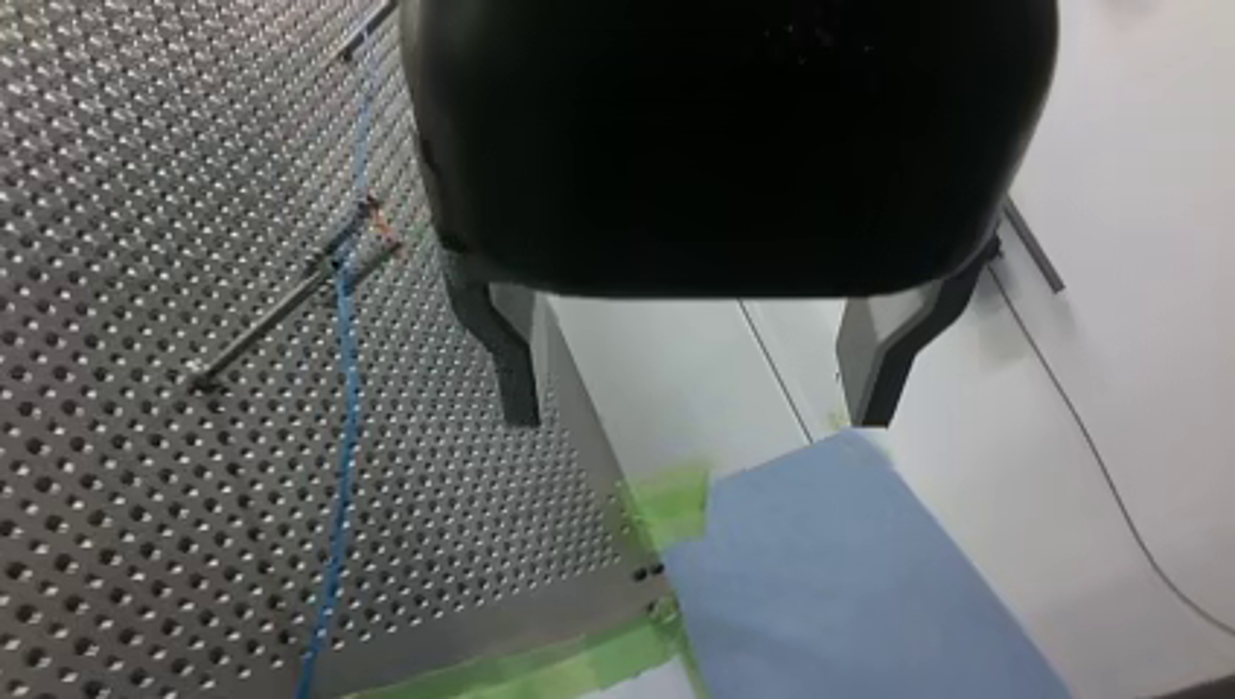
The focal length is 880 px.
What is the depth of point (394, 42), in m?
0.898
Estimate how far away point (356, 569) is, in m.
0.539
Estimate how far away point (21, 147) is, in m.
0.498
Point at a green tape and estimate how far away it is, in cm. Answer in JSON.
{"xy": [665, 496], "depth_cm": 83.5}
